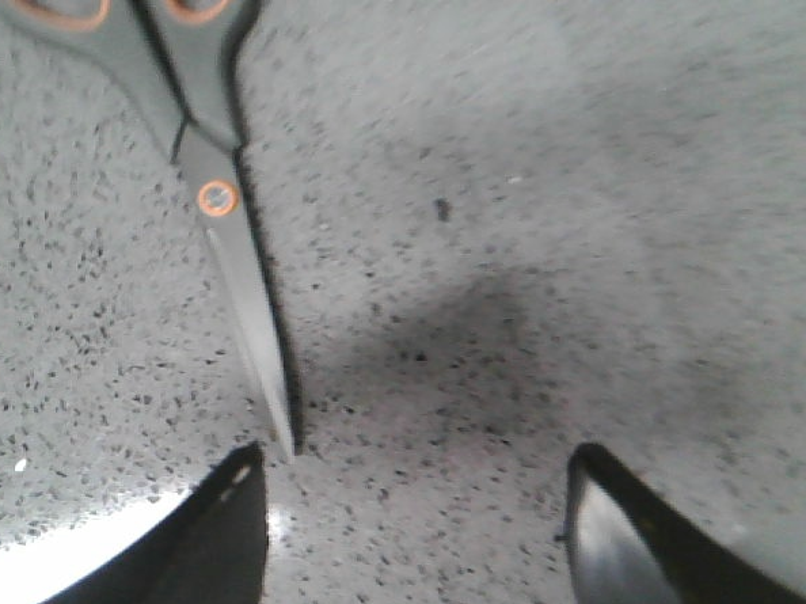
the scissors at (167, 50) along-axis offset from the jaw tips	123mm
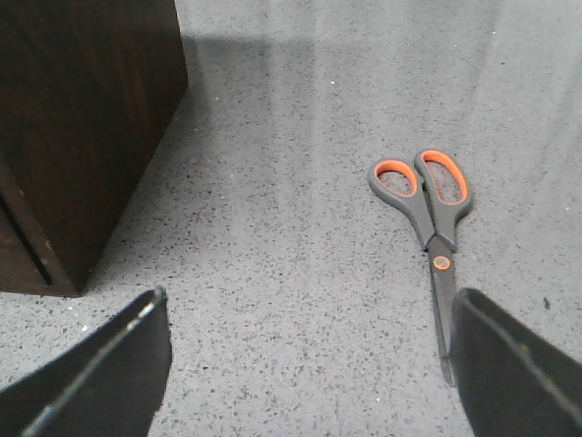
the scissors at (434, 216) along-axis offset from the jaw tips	226mm
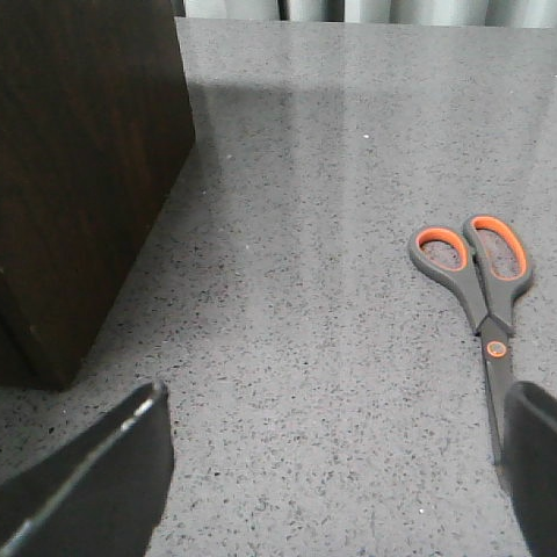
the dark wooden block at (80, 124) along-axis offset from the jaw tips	203mm
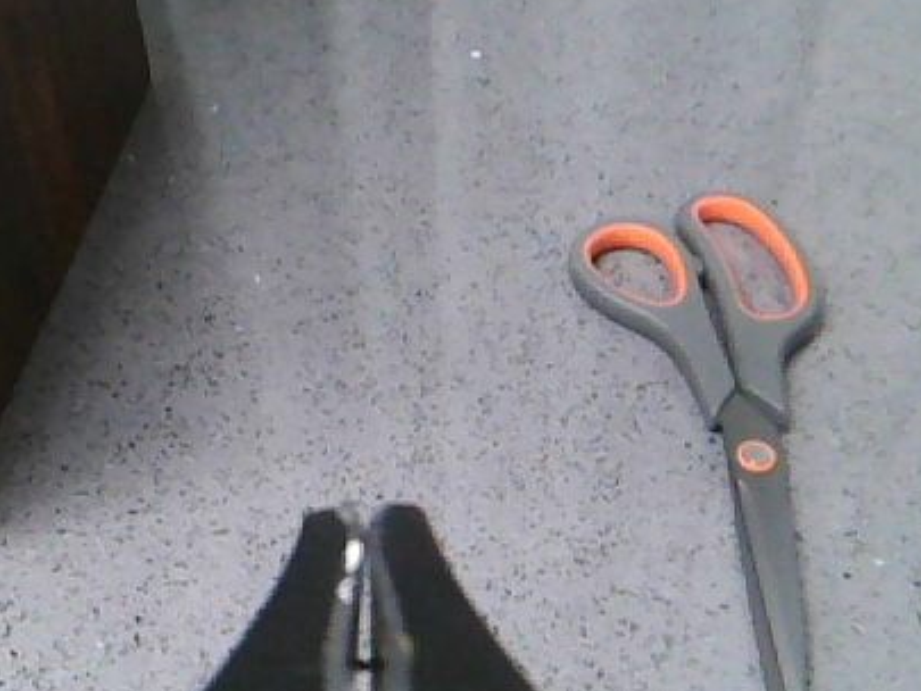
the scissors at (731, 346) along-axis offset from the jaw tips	220mm
